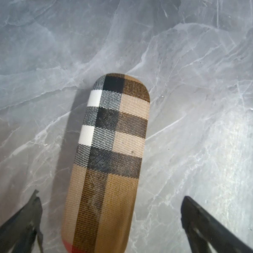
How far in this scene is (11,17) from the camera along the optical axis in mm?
183

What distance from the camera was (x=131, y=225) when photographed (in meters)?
0.14

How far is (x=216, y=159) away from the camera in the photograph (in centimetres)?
15.6

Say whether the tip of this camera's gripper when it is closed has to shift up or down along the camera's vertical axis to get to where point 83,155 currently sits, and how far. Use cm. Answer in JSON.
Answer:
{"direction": "up", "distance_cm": 2.6}

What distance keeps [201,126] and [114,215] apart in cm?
12.2

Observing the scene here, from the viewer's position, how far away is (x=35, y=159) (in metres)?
0.15

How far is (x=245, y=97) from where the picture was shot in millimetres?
169

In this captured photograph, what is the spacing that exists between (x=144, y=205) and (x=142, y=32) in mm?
190

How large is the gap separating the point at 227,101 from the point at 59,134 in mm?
191

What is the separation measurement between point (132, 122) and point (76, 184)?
6.8 cm

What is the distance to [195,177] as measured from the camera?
0.15m

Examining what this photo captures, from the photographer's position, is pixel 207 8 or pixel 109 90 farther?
pixel 207 8

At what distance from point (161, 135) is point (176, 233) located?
0.292 ft

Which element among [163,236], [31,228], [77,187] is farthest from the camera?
[163,236]

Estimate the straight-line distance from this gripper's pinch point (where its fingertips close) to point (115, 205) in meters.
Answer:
0.02

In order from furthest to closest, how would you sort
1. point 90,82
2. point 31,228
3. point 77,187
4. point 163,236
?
point 90,82
point 163,236
point 77,187
point 31,228

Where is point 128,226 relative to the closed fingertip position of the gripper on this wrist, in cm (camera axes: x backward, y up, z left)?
(-2.2, -2.7, -1.1)

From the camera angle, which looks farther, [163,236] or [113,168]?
[163,236]

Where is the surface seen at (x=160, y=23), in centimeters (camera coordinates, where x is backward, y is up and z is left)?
(-18.4, 12.3, -4.2)

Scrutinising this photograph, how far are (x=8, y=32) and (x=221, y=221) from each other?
1.076ft

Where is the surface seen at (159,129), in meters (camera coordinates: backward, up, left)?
(-0.160, -0.003, -0.036)

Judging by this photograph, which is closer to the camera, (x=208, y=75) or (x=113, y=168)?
(x=113, y=168)

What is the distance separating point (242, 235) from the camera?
145mm

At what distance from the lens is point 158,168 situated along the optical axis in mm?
154

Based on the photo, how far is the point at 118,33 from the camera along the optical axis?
0.592 feet

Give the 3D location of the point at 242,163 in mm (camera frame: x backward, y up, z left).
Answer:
(-157, -35, -116)

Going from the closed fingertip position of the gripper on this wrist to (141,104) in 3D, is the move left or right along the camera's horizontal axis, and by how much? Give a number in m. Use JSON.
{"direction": "right", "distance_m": 0.023}
